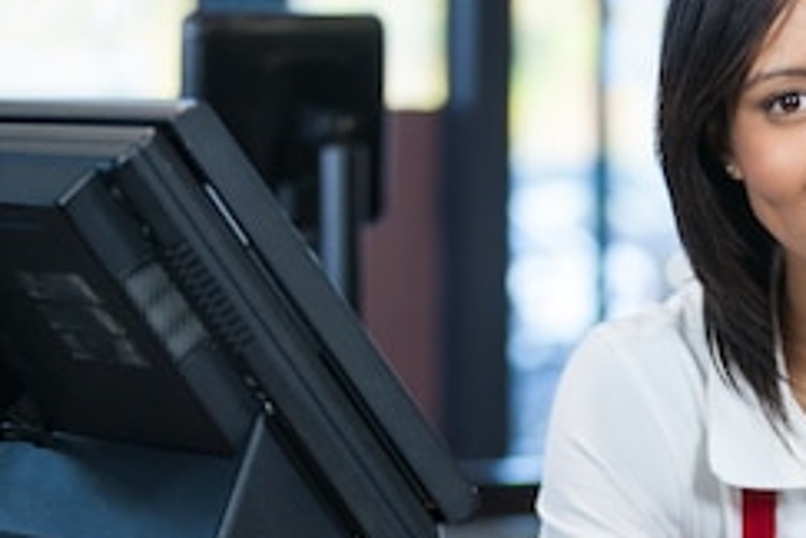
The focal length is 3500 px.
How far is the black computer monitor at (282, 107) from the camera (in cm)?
475.8
